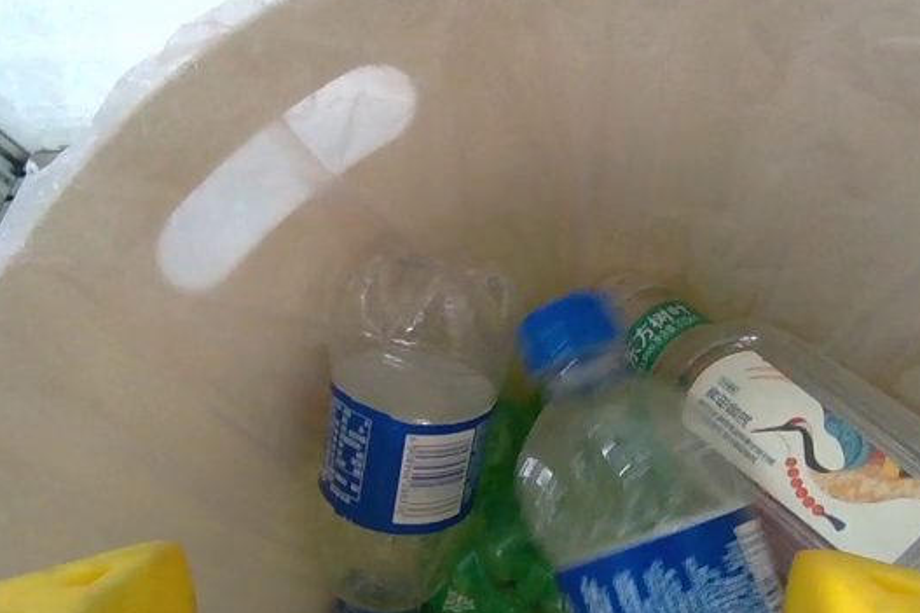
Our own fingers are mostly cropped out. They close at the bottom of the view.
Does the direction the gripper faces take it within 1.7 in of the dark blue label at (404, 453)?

No.

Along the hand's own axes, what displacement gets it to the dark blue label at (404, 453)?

1.1 in to the left / 2.3 in down / 4.4 in forward.

